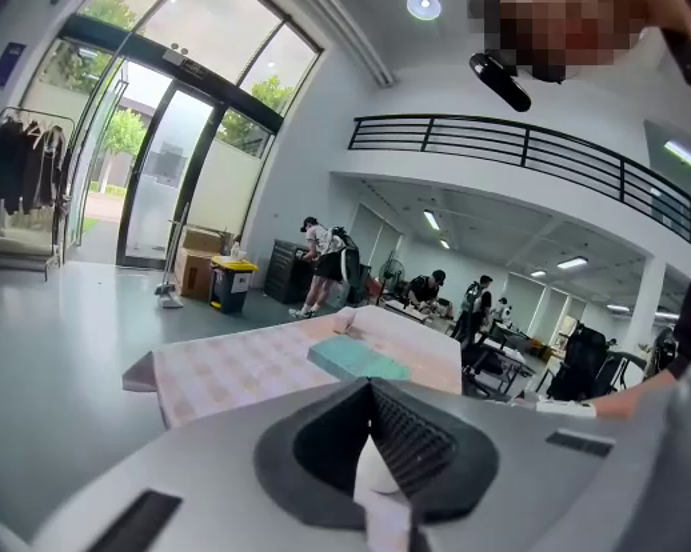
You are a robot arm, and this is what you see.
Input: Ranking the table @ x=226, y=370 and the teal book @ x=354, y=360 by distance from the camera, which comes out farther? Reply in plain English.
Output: Ranking the table @ x=226, y=370 and the teal book @ x=354, y=360 by depth, the farther comes out as the teal book.
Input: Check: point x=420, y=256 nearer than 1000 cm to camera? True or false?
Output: True
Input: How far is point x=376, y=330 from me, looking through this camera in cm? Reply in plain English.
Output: From where the picture was taken, point x=376, y=330 is about 91 cm away.
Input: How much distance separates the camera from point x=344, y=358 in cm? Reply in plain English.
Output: The estimated depth of point x=344, y=358 from the camera is 51 cm.
